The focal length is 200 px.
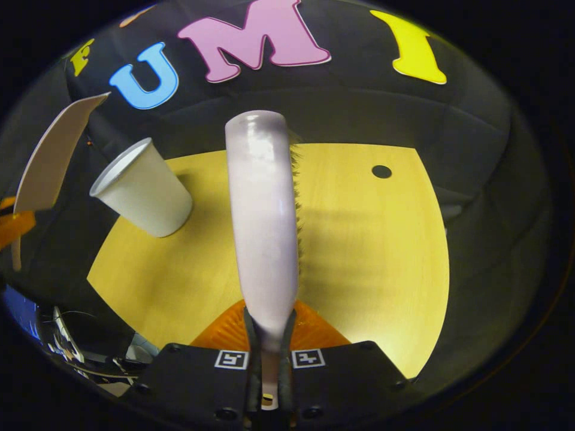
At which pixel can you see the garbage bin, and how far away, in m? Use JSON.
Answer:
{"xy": [145, 188], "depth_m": 0.319}

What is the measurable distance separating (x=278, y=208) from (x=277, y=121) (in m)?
0.057

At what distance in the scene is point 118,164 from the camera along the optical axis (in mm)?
368

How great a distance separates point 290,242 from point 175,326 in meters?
0.362

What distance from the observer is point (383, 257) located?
1.019 feet

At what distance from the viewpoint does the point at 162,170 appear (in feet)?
1.161

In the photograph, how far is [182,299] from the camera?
0.313 metres

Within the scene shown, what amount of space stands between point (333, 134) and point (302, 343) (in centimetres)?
60.9

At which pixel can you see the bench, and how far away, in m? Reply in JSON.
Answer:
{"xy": [369, 239], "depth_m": 0.339}

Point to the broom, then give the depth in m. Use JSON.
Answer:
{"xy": [264, 221], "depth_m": 0.098}

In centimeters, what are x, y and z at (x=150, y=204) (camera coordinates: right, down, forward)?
(-30.0, -3.0, 34.3)

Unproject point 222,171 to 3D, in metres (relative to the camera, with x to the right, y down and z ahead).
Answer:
(-0.204, -0.161, 0.571)

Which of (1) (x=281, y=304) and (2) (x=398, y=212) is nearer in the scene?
(1) (x=281, y=304)

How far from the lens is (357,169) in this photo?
0.465 meters

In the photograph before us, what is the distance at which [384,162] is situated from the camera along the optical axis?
1.538 ft

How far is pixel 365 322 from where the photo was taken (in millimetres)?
245

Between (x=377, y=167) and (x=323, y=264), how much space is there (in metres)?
0.329

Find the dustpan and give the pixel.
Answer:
[53, 155]

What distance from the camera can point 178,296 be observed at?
12.55 inches

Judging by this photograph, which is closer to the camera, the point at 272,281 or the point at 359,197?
the point at 272,281
